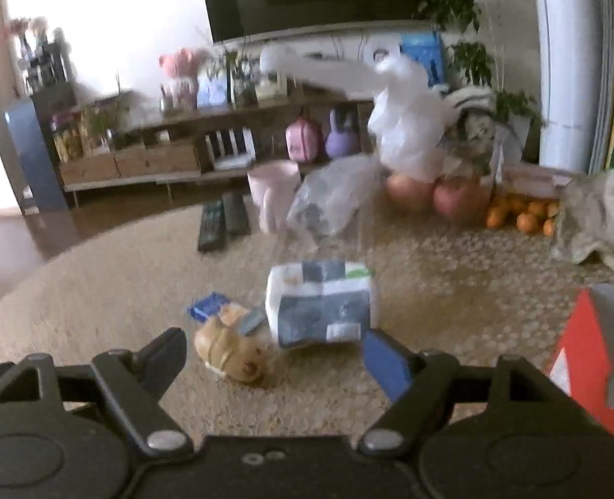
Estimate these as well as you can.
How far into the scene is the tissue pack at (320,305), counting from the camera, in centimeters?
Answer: 36.3 centimeters
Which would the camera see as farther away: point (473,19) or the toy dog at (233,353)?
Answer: point (473,19)
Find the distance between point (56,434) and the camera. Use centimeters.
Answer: 4.7 centimeters
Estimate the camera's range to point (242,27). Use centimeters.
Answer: 166.7 centimeters
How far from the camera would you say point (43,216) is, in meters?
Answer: 2.298 meters
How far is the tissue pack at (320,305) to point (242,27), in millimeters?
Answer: 1822 millimeters
